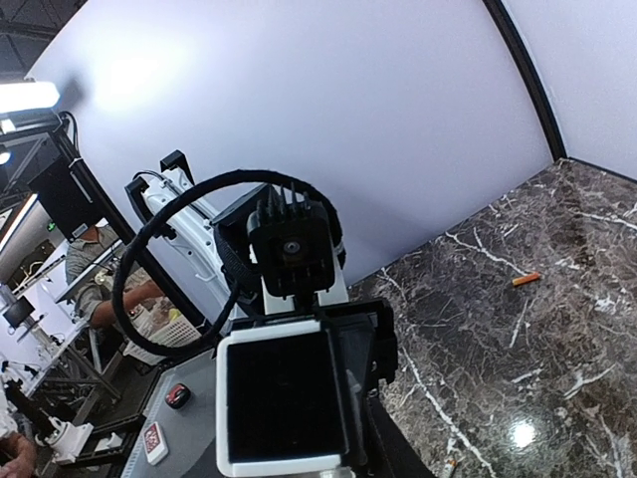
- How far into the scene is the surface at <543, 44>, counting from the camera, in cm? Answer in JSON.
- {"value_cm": 50.2}
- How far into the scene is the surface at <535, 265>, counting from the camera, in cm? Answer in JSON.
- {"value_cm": 45.6}
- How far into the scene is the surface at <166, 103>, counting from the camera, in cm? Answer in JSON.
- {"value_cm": 65.7}
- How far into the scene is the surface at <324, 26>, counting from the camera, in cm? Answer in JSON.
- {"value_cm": 59.7}
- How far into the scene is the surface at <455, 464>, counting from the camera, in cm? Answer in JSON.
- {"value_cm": 29.3}
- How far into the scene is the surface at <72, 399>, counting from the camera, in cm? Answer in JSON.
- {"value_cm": 273.8}
